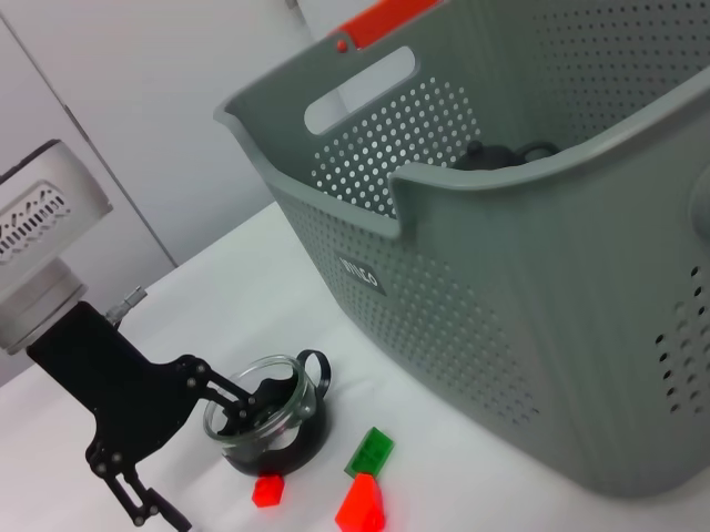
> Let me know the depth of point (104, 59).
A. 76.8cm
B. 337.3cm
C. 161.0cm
A.
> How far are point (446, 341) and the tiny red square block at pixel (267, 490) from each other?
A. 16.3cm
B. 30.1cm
A.
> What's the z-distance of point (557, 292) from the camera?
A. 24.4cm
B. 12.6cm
A.
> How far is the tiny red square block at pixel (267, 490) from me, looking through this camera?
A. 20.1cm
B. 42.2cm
B.
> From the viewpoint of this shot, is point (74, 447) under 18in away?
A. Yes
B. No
B.
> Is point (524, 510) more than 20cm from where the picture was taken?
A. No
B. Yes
B.
